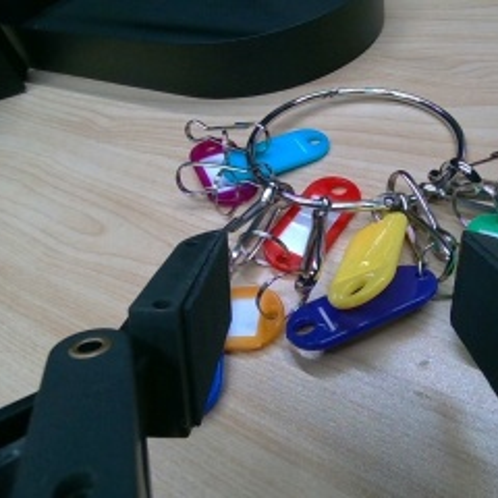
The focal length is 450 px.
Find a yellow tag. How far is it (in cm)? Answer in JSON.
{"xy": [372, 254], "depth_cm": 13.4}
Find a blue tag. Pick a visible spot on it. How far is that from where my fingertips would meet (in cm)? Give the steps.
Where the fingertips would meet: at (342, 275), depth ≈ 11.2 cm
Blue tag: at (324, 326), depth ≈ 12.9 cm
Ahead = object depth - fingertip depth = 12.9 - 11.2 = 1.7 cm
Right of the fingertips ≈ -0.4 cm
Down from the fingertips ≈ 1.6 cm
Straight-line distance = sqrt(ahead^2 + right^2 + down^2) = sqrt(1.7^2 + (-0.4)^2 + 1.6^2) = 2.4 cm
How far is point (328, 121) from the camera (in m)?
0.208
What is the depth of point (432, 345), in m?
0.129
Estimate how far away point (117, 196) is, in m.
0.196
